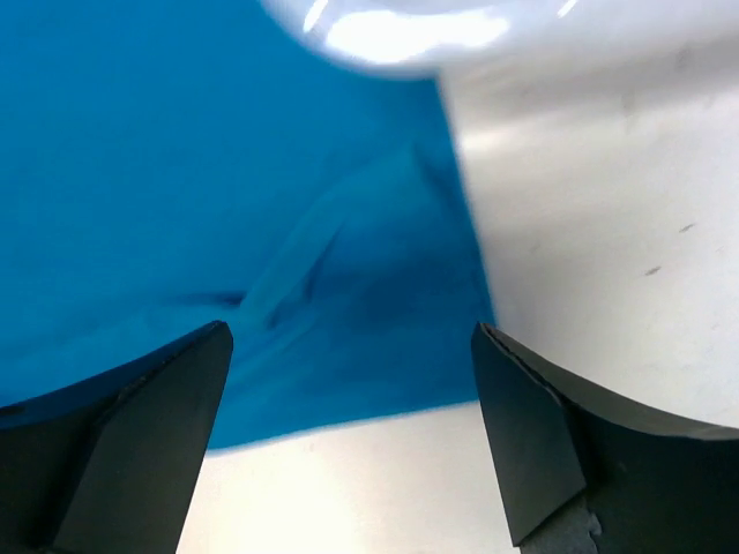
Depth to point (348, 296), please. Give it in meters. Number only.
0.224
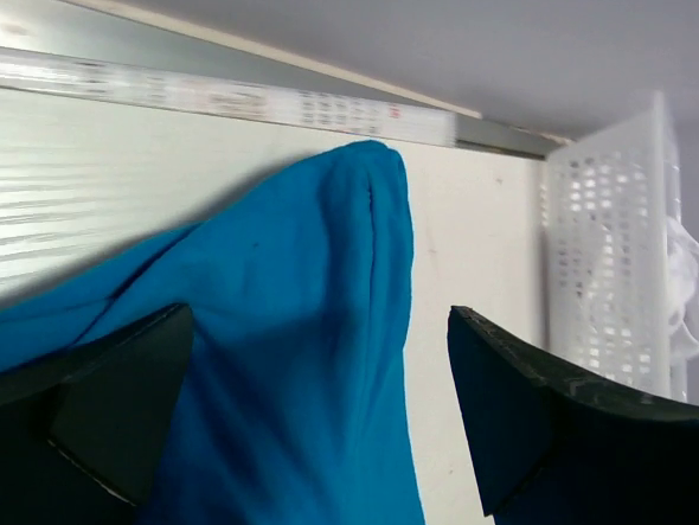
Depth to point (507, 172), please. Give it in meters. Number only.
0.384
